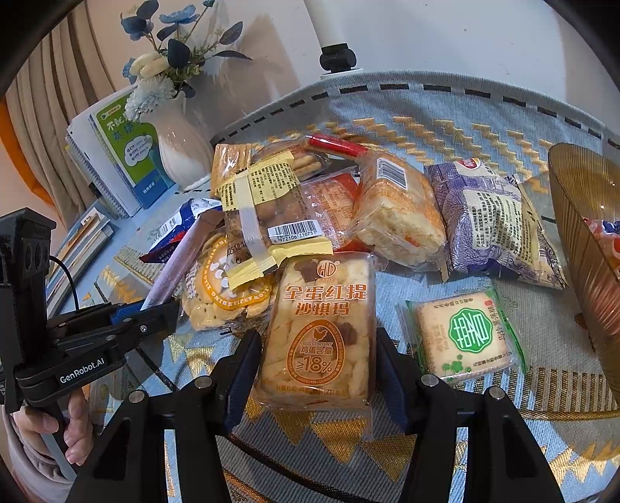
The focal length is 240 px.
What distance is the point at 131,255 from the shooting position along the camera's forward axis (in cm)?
27.9

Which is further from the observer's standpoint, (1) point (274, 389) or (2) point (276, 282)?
(2) point (276, 282)

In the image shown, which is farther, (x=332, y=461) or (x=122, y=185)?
(x=122, y=185)

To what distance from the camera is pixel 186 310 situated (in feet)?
0.481

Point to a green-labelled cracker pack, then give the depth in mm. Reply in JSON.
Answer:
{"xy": [465, 333], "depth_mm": 91}

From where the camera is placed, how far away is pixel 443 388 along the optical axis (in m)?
0.065

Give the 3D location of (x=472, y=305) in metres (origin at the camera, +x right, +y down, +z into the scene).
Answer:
(0.079, 0.016, 0.097)

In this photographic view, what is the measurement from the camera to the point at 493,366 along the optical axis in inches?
3.04

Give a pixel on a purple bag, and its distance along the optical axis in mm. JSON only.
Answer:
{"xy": [496, 228], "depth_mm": 101}

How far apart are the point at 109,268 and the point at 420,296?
42.5cm

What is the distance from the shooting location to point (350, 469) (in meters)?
0.081

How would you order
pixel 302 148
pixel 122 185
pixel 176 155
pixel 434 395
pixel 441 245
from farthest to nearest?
pixel 122 185
pixel 176 155
pixel 302 148
pixel 441 245
pixel 434 395

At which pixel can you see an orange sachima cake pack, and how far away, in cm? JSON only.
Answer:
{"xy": [322, 325], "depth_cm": 9.9}

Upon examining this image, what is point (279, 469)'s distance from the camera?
87 millimetres

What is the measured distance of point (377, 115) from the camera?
0.185m

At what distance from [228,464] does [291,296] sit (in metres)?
0.102

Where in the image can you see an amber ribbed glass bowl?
[581,232]

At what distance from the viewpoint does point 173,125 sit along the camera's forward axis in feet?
0.914

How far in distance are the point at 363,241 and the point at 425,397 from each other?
8.6 cm

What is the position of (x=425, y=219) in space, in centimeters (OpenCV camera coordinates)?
(6.0, -2.8, 11.4)

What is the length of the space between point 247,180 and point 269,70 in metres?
0.270
